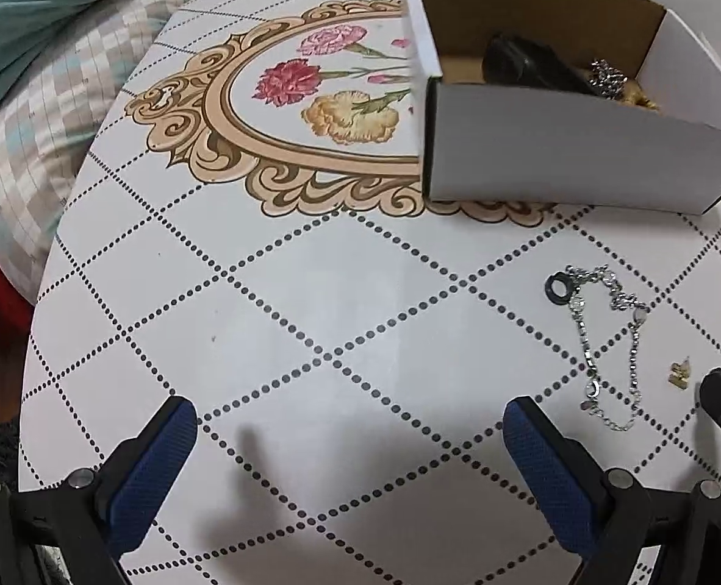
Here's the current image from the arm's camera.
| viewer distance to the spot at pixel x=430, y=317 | 0.149m |
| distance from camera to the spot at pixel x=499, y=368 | 0.139m |
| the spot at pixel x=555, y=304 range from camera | 0.145m |
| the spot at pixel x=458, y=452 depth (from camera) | 0.130m |
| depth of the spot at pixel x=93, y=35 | 0.246m |
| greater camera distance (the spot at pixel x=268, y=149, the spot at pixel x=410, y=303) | the spot at pixel x=268, y=149 |
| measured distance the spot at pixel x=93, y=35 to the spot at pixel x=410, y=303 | 0.416m |
